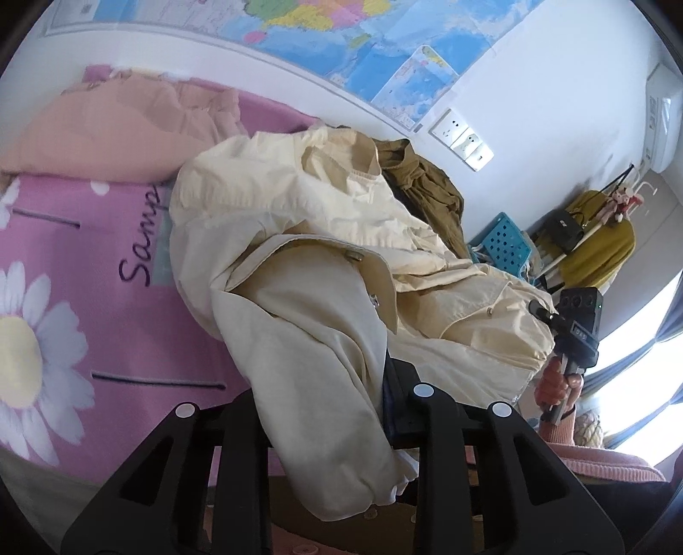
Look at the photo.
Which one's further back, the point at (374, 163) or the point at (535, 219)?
the point at (535, 219)
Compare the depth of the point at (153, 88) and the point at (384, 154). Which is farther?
the point at (384, 154)
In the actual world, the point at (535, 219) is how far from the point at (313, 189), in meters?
roughly 1.208 m
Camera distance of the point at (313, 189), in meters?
roughly 0.287 m
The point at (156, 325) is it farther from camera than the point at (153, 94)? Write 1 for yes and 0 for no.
0
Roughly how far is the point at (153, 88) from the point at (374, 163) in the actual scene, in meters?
roughly 0.412 m
